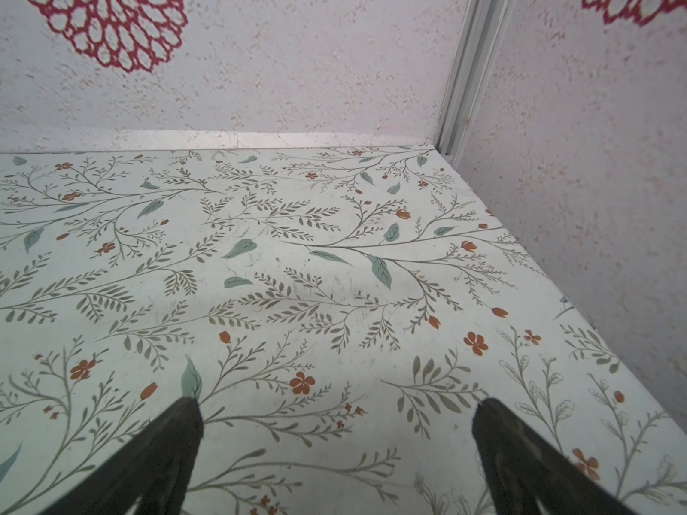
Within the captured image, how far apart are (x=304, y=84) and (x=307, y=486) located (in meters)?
0.436

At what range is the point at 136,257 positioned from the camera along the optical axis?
24.8 centimetres

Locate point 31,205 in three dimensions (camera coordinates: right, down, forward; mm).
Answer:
(-318, -50, 287)

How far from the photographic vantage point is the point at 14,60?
1.116ft

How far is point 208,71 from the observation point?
0.384 meters

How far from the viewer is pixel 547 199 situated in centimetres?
32.6

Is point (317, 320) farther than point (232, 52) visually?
No

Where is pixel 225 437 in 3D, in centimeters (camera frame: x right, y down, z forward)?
(-6.6, 9.4, 16.1)

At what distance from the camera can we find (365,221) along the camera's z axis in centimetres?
30.6

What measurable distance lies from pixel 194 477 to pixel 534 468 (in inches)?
6.13

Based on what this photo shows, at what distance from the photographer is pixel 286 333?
209 mm

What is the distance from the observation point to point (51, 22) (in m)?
0.326

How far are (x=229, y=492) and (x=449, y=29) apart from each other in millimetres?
523

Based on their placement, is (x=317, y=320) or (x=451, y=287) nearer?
(x=317, y=320)

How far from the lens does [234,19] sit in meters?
0.353

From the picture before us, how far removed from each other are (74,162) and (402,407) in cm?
45.4

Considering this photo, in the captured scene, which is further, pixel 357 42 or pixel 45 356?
pixel 357 42

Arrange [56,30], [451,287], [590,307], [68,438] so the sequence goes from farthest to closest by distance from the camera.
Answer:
[56,30] > [590,307] > [451,287] > [68,438]

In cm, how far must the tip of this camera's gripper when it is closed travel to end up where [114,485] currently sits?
5.8

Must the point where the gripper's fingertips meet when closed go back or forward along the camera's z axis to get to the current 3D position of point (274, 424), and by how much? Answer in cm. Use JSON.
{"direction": "forward", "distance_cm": 7.2}

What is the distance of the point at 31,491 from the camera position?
0.140 meters

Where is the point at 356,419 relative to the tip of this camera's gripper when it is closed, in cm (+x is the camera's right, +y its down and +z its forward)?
(1.0, 4.2, 7.7)

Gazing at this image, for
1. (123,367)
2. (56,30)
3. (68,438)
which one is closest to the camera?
(68,438)

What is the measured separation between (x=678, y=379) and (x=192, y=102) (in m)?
0.584

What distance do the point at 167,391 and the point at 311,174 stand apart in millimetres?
269

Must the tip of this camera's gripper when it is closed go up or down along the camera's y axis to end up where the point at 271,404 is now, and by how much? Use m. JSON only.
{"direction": "down", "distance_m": 0.034}

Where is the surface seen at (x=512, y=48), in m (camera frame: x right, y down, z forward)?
(0.212, -0.245, 0.357)
